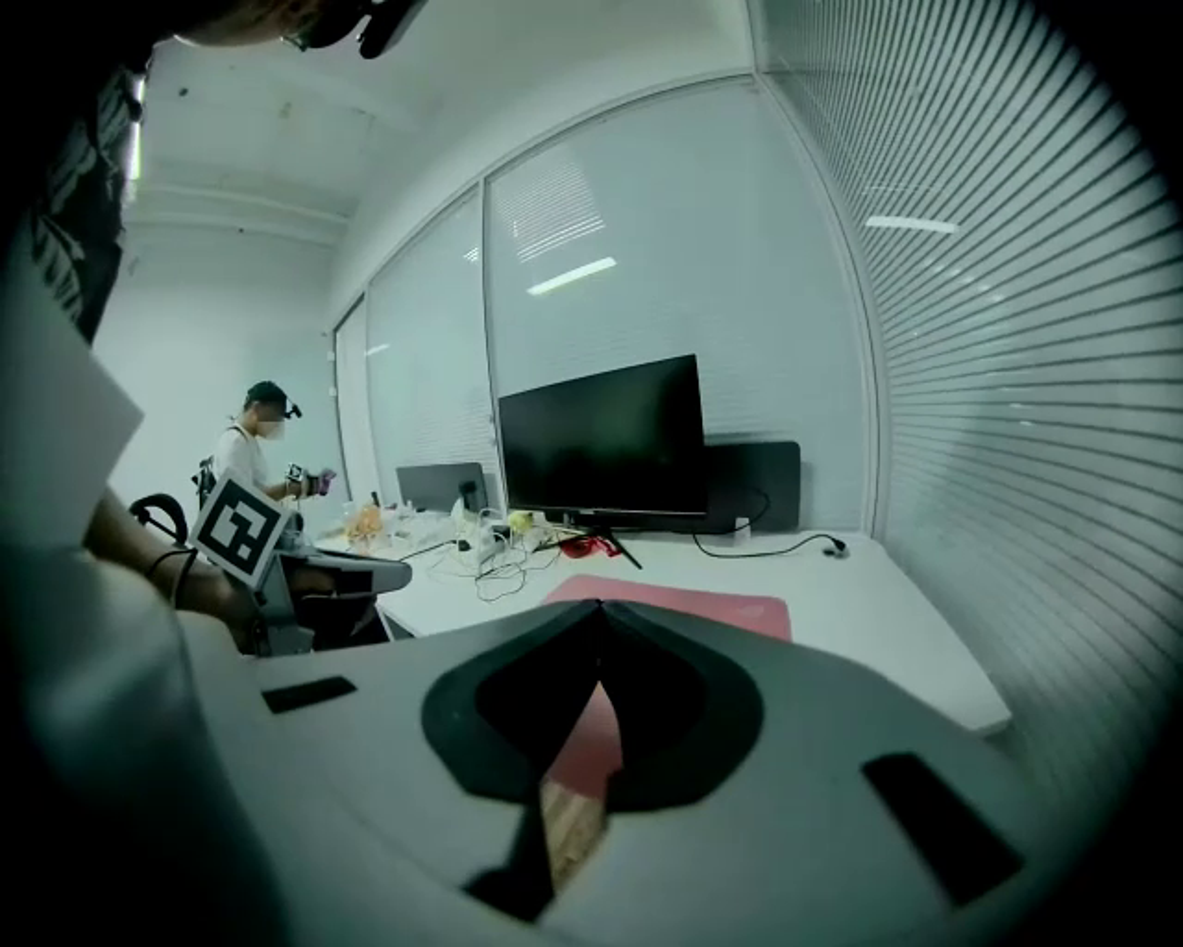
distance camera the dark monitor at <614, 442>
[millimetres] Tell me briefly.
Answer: Measured from the camera, the dark monitor at <614, 442> is 679 mm away.
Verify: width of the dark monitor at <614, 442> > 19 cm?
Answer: yes
